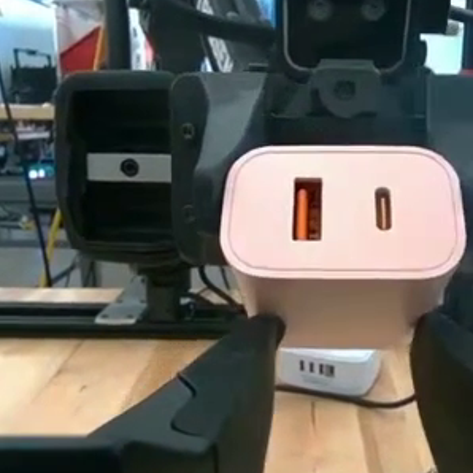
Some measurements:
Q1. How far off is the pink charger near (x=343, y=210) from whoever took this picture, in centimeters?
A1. 9.6 cm

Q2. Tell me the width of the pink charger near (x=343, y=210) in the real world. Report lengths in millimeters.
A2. 44 mm

